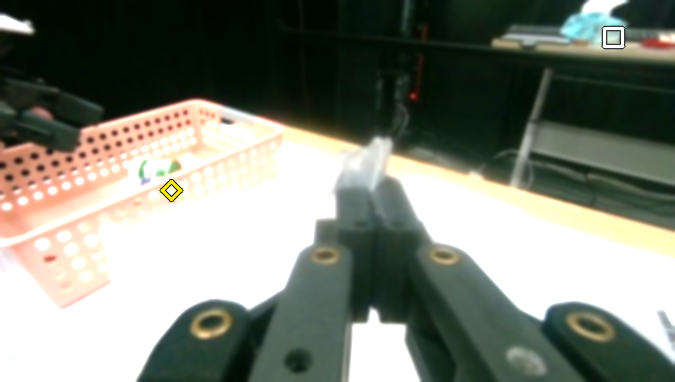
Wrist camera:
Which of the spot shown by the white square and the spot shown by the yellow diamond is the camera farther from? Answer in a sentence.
Comparing the spot shown by the white square with the spot shown by the yellow diamond, the object at greater depth is the spot shown by the white square.
